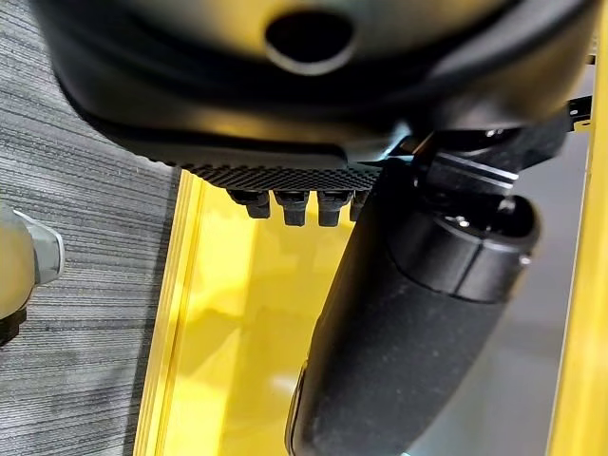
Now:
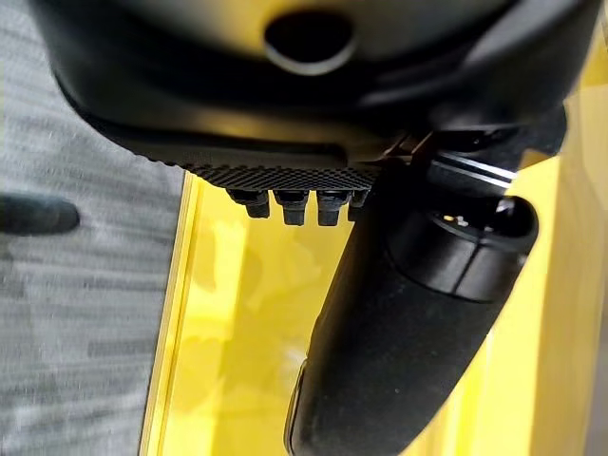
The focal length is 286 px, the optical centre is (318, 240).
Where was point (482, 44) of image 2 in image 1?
on the gripper
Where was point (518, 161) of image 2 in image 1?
on the gripper
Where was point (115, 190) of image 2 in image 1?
[84, 220]
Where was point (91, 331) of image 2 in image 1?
[56, 388]
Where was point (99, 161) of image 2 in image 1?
[64, 185]
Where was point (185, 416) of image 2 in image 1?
out of view
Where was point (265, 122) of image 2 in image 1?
on the gripper
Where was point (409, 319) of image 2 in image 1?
on the gripper
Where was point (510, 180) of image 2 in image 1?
on the gripper
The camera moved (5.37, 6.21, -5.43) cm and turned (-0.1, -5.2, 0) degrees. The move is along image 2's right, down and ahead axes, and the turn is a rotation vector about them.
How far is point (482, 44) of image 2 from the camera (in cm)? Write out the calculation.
Match in image 1: it moves with the camera, so can't triangulate
Estimated depth ≈ 4.2 cm
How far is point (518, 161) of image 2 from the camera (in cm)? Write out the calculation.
Match in image 1: it moves with the camera, so can't triangulate
Estimated depth ≈ 6.3 cm
